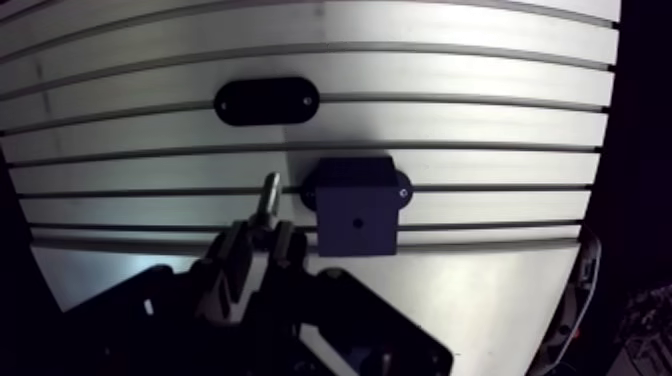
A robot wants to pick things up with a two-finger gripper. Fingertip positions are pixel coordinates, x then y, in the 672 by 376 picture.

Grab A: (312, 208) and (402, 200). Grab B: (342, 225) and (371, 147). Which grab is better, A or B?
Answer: A

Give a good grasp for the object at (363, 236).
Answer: [[310, 207], [402, 206]]

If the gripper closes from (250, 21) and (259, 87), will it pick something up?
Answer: No

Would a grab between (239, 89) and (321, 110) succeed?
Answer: No

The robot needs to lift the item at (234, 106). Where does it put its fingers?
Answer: [[264, 67], [269, 131]]

